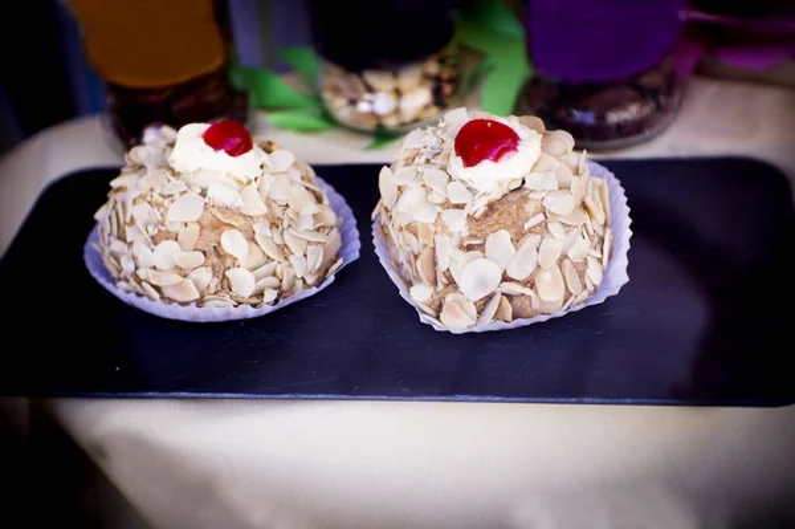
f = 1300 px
As the crow flies, the white cream swirl at (x=212, y=161) to the white fluted paper liner at (x=229, y=310) is 4.3 cm.
As the crow flies, the almond-covered cake at (x=215, y=219) to pixel (x=457, y=210) is 6.9 cm.
As the crow flies, pixel (x=737, y=416) to the red glazed cherry at (x=485, y=141) is 10.1 cm.
As the crow flies, pixel (x=200, y=399) to pixel (x=130, y=232) is 5.2 cm.
The z-distance from the camera to pixel (x=200, y=399) is 36.5 cm.
The distance from the camera to the white fluted paper liner at (x=229, y=310) is 37.2 cm.
The picture puts the red glazed cherry at (x=485, y=141) at a depth of 35.1 cm.
